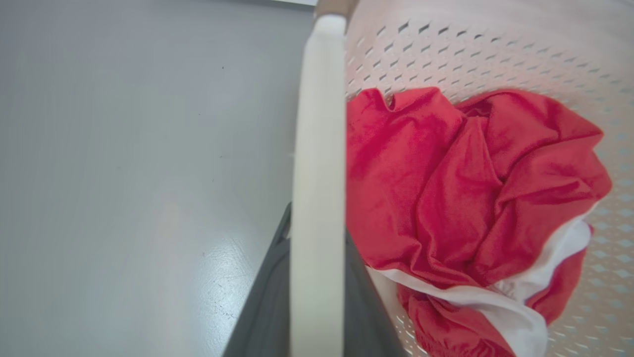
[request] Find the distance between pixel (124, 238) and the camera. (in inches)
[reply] 7.8
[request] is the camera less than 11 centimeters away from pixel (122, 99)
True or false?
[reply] false
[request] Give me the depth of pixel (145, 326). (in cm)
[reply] 19.7
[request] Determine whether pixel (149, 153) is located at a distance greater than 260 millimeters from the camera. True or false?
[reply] false
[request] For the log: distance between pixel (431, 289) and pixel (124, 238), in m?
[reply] 0.243
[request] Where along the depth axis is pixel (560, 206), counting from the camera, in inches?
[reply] 6.0
